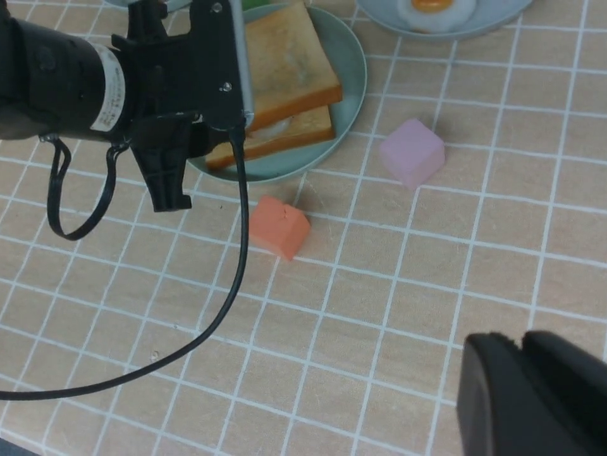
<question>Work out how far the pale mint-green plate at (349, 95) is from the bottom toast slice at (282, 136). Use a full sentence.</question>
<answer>The pale mint-green plate at (349, 95) and the bottom toast slice at (282, 136) are 2.8in apart.</answer>
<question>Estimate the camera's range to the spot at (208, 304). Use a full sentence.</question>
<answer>The estimated depth of the spot at (208, 304) from the camera is 18.7in.</answer>
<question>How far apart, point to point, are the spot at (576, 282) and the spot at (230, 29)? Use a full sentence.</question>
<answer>The spot at (576, 282) and the spot at (230, 29) sit about 11.3in from each other.</answer>
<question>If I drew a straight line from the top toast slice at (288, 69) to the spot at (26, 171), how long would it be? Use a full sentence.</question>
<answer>The top toast slice at (288, 69) and the spot at (26, 171) are 11.7in apart.</answer>
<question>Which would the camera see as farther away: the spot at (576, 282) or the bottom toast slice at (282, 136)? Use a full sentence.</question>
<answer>Depth comparison of the spot at (576, 282) and the bottom toast slice at (282, 136): the farther is the bottom toast slice at (282, 136).</answer>
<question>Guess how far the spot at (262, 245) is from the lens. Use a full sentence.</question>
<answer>The range from the camera to the spot at (262, 245) is 18.4in.</answer>
